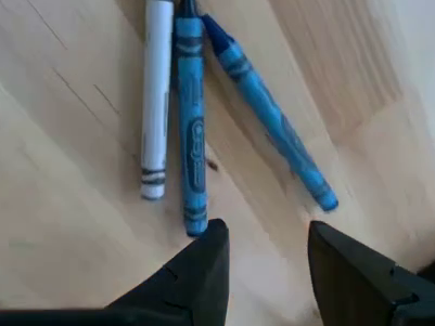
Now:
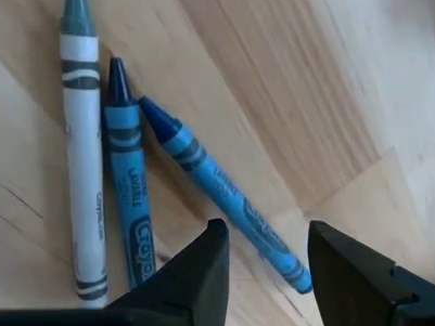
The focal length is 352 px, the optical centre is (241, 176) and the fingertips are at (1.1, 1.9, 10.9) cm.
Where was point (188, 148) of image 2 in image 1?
[238, 61]
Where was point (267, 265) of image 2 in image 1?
[297, 180]
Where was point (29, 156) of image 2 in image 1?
[116, 61]
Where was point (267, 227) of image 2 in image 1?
[300, 145]
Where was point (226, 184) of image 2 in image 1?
[268, 97]
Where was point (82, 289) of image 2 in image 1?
[146, 176]
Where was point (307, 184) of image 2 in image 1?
[336, 111]
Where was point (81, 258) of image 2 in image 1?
[147, 149]
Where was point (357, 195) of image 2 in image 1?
[381, 129]
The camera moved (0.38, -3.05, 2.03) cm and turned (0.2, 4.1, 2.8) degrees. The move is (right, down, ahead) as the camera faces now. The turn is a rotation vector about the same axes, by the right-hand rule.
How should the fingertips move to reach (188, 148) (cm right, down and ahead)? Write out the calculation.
In image 1: (238, 61)
Lens distortion: small
Corrected for the turn = (238, 61) rotated by (-0.2, -4.1, -2.8) degrees = (207, 63)
Parallax in y = 63 - 148 = -85 px
Pixels from centre = 63 - 176 = -113 px
Depth = (focal length × move down - pixels from centre × move ahead) / parallax = (352 × (-3.05) - (-113) × 2.03) / (-85) = (-1073.6 - (-229.39)) / (-85) = -844.21 / (-85) = 9.9 cm
Right of the camera = (x - centre x) × depth / focal length = (188 - 241) × 9.9 / 352 = -1.5 cm
Down from the camera = (y - centre y) × depth / focal length = (148 - 176) × 9.9 / 352 = -0.8 cm
Offset = (right, down, depth) - fingertips = (-1.5, -0.8, 9.9) - (1.1, 1.9, 10.9) = (-2.6, -2.7, -1.0) cm
Would the fingertips close on that exact spot? no
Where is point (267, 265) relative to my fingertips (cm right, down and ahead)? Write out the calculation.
In image 1: (297, 180)
Lens distortion: small
Corrected for the turn = (297, 180) rotated by (-0.2, -4.1, -2.8) degrees = (272, 179)
Parallax in y = 179 - 265 = -86 px
Pixels from centre = 179 - 176 = 3 px
Depth = (focal length × move down - pixels from centre × move ahead) / parallax = (352 × (-3.05) - 3 × 2.03) / (-86) = (-1073.6 - 6.09) / (-86) = -1079.69 / (-86) = 12.6 cm
Right of the camera = (x - centre x) × depth / focal length = (267 - 241) × 12.6 / 352 = 0.9 cm
Down from the camera = (y - centre y) × depth / focal length = (265 - 176) × 12.6 / 352 = 3.2 cm
Offset = (right, down, depth) - fingertips = (0.9, 3.2, 12.6) - (1.1, 1.9, 10.9) = (-0.2, 1.3, 1.7) cm
Would the fingertips close on that exact spot? no
